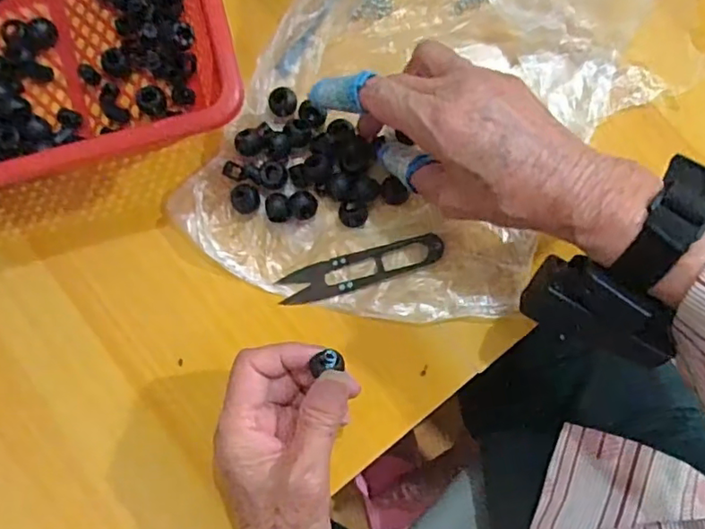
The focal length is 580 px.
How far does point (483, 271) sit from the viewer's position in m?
0.348

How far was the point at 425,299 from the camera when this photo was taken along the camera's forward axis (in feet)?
1.141

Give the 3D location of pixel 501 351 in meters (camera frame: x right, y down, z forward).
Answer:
(0.089, 0.052, 0.343)

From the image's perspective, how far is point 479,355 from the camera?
0.345 metres

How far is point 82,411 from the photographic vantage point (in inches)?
13.82

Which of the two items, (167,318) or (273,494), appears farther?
(167,318)

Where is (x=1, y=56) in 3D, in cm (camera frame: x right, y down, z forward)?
(-22.1, -13.1, 36.9)

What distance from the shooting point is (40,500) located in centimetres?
34.7

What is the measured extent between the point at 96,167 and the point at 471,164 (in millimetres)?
237

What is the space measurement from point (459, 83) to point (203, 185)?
6.63 inches

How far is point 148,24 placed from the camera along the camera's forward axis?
1.198 feet

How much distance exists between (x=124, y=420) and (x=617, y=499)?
1.006 feet

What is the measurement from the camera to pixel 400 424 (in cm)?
34.8

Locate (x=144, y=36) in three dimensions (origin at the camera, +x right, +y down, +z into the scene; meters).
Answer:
(-0.130, -0.143, 0.366)

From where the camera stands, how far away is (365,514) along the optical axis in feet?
2.636

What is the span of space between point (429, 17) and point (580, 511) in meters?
0.330

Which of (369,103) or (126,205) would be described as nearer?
(369,103)

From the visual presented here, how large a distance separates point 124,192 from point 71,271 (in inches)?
2.29

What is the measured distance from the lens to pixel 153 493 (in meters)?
0.341

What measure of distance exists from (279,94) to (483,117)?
14.0cm
